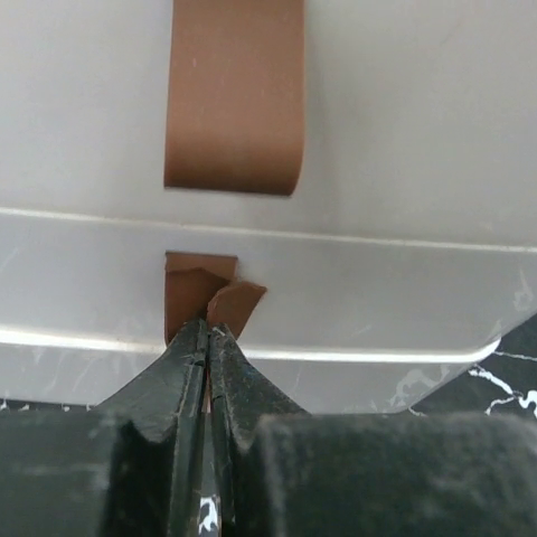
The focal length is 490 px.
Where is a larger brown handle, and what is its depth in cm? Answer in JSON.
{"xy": [236, 95], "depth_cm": 8.6}
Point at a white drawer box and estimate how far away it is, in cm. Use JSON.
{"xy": [443, 134], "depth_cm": 10.8}
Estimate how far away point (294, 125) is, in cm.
8.6
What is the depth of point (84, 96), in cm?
10.1
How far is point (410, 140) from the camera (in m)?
0.11
